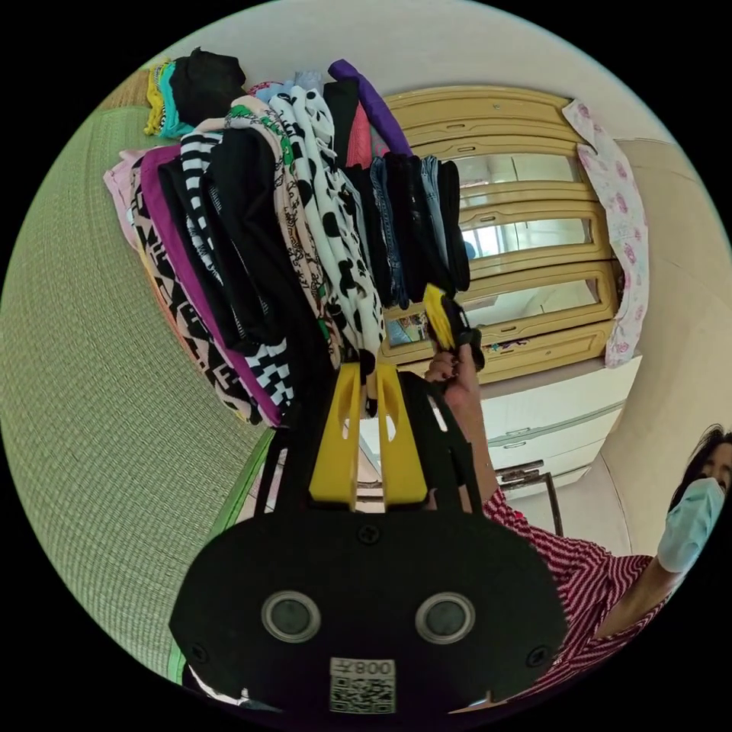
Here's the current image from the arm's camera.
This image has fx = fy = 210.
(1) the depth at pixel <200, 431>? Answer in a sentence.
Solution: Seen from the camera, pixel <200, 431> lies at a depth of 342 mm.
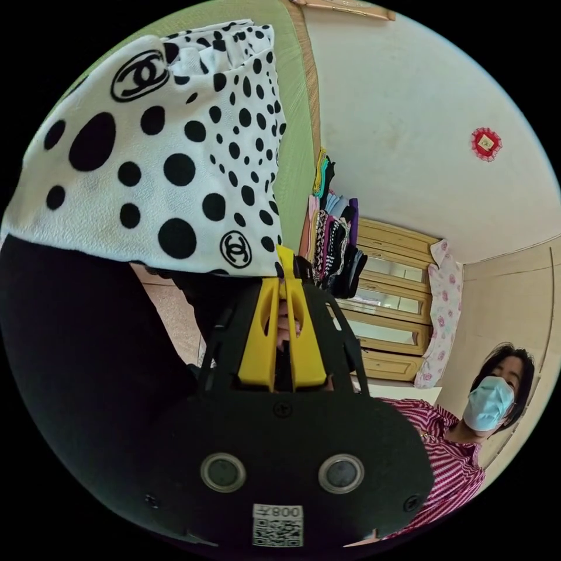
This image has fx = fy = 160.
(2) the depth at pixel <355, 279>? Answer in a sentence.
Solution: Seen from the camera, pixel <355, 279> lies at a depth of 1541 mm.
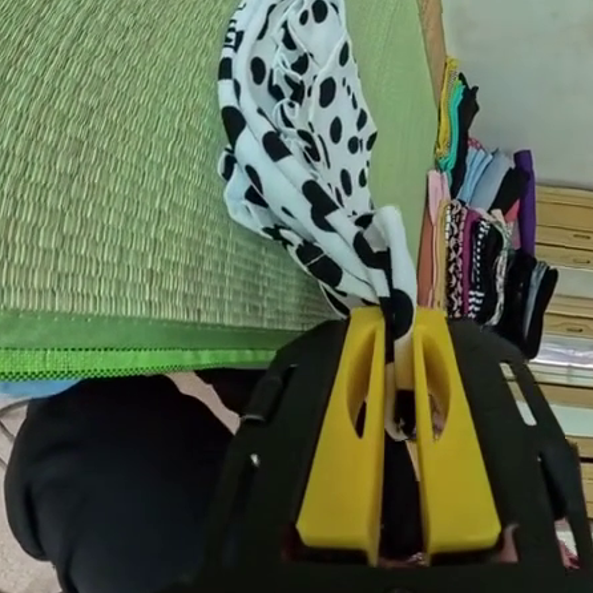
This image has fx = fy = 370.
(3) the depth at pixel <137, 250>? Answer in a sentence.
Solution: Seen from the camera, pixel <137, 250> lies at a depth of 221 mm.
